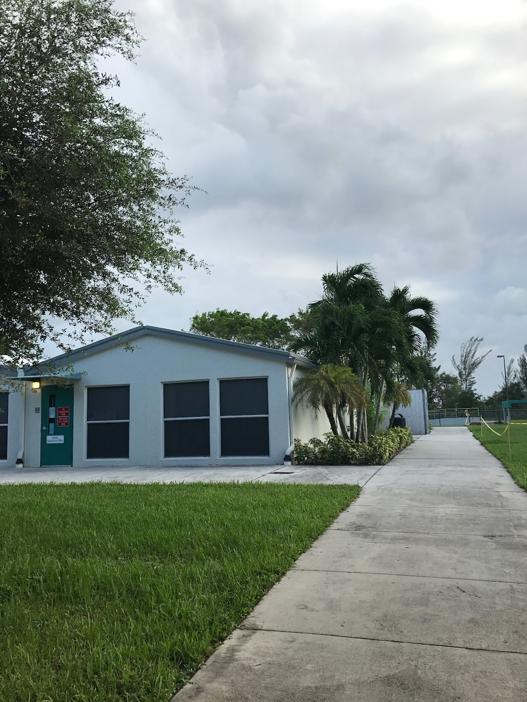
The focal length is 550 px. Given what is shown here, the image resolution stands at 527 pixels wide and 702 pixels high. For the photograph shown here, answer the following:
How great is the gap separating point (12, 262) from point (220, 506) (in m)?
4.21

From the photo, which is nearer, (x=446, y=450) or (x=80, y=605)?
(x=80, y=605)

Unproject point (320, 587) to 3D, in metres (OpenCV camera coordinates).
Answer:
(0.46, 1.92, 4.43)

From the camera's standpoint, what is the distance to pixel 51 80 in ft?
19.7

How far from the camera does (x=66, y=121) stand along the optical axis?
5.69 metres

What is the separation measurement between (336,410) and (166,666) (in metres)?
11.6

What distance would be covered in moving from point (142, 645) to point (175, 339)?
11.8 metres

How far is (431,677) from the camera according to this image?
293 cm

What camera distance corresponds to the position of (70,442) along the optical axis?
15.6m

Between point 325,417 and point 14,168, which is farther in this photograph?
point 325,417

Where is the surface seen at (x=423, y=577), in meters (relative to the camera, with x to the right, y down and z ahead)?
(1.35, 1.92, 4.63)

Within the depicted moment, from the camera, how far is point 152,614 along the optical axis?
376 centimetres

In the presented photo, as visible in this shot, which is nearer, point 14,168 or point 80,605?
point 80,605

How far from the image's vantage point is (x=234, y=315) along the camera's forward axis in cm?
3925

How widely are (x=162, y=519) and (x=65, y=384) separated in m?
7.84

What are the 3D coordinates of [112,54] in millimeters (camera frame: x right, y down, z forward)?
(-1827, -3587, 6617)

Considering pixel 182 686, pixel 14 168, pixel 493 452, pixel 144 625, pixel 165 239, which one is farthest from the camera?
pixel 493 452

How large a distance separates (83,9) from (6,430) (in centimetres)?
1318

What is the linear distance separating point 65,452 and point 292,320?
26066 mm

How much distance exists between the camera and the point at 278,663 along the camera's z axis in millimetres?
3125

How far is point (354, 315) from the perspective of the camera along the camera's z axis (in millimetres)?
14000

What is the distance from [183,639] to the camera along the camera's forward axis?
3.36 metres

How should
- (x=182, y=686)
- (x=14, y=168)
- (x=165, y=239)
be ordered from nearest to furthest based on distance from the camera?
(x=182, y=686), (x=14, y=168), (x=165, y=239)
